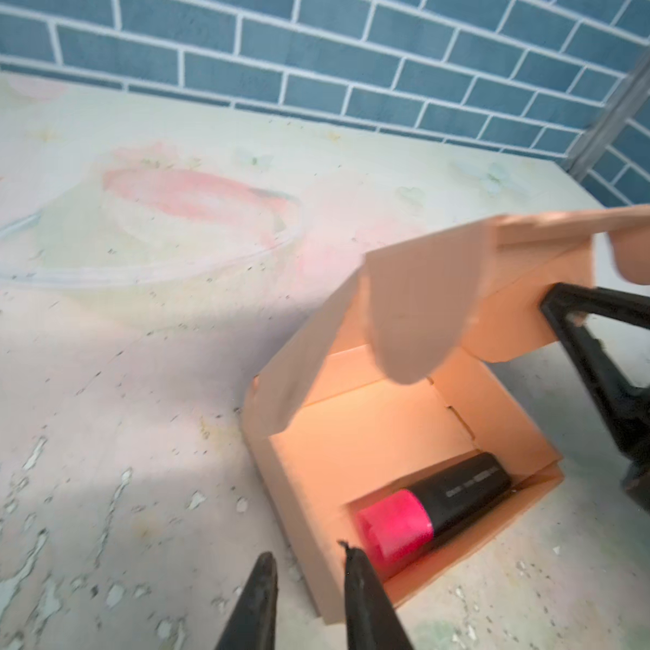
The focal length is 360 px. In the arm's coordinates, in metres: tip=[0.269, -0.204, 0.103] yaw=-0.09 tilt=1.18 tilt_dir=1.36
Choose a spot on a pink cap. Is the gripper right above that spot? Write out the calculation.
Pink cap: at (398, 524)
Where the gripper would land: (252, 606)
Gap right in the picture ≈ 0.067 m
Gap up in the picture ≈ 0.032 m
Picture right, in the arm's axes = (cos(yaw), sin(yaw)) = (cos(-0.09), sin(-0.09)) = (0.996, -0.090)
Picture up, in the arm's axes = (-sin(yaw), cos(yaw)) = (0.090, 0.996)
Move = gap right · picture right + gap up · picture up = 0.067 · (0.996, -0.090) + 0.032 · (0.090, 0.996) = (0.070, 0.026) m
Goal = tip + move = (0.269, -0.204) + (0.070, 0.026) = (0.339, -0.178) m
Distance to move = √(0.070² + 0.026²) = 0.075 m
Lined up (within 0.02 m)? 0.075 ≥ 0.02, so no
